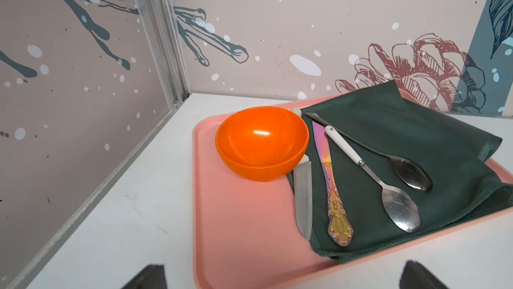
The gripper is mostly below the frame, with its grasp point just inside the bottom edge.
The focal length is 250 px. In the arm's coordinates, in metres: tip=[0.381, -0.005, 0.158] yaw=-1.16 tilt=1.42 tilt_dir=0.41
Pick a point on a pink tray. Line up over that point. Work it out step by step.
Pink tray: at (239, 241)
Going straight down, the gripper lands: below the picture
Gap right in the picture ~ -0.046 m
Gap up in the picture ~ 0.103 m
Picture right, in the arm's axes = (cos(yaw), sin(yaw)) = (cos(-1.16), sin(-1.16)) = (0.399, -0.917)
Picture up, in the arm's axes = (-sin(yaw), cos(yaw)) = (0.917, 0.399)
Move = gap right * picture right + gap up * picture up = -0.046 * (0.399, -0.917) + 0.103 * (0.917, 0.399) = (0.076, 0.083) m
Target = tip + move = (0.381, -0.005) + (0.076, 0.083) = (0.457, 0.078) m
Length of the move = sqrt(0.076**2 + 0.083**2) = 0.113 m
Lined up before moving (within 0.02 m)? 0.113 >= 0.02, so no
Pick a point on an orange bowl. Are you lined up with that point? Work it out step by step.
Orange bowl: at (261, 142)
Going straight down, the gripper lands: below the picture
Gap right in the picture ~ -0.029 m
Gap up in the picture ~ 0.212 m
Picture right, in the arm's axes = (cos(yaw), sin(yaw)) = (cos(-1.16), sin(-1.16)) = (0.399, -0.917)
Picture up, in the arm's axes = (-sin(yaw), cos(yaw)) = (0.917, 0.399)
Move = gap right * picture right + gap up * picture up = -0.029 * (0.399, -0.917) + 0.212 * (0.917, 0.399) = (0.183, 0.111) m
Target = tip + move = (0.381, -0.005) + (0.183, 0.111) = (0.564, 0.106) m
Length of the move = sqrt(0.183**2 + 0.111**2) = 0.214 m
Lined up (within 0.02 m)? 0.214 >= 0.02, so no
